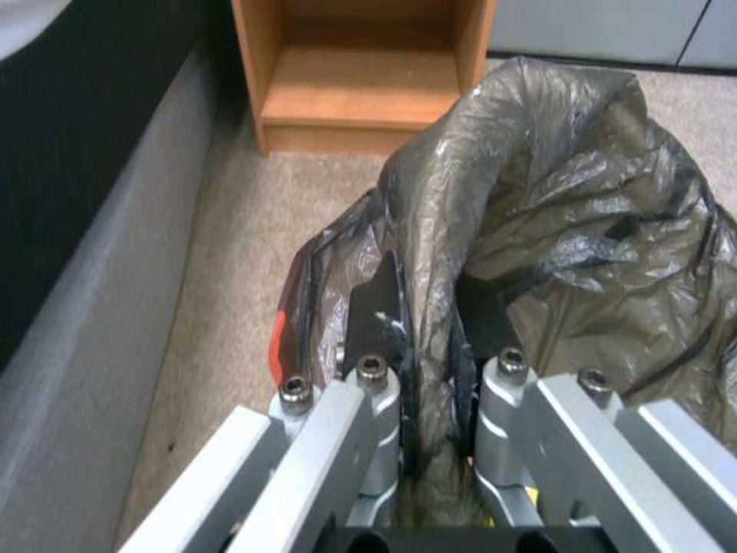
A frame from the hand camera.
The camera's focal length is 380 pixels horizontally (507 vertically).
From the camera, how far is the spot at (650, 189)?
About 20.1 centimeters from the camera.

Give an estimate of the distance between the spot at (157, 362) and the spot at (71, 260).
16.6 centimeters or so.

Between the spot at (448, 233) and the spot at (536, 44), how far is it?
Roughly 94.7 centimeters in a straight line.

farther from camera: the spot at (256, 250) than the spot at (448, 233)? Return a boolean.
True

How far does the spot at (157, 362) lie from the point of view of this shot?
I'd say 48.6 centimeters.

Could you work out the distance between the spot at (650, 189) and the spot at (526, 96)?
Approximately 10.2 centimeters.

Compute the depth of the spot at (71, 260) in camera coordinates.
Approximately 35.0 centimeters.

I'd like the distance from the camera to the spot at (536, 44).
Somewhere near 88.6 centimeters.

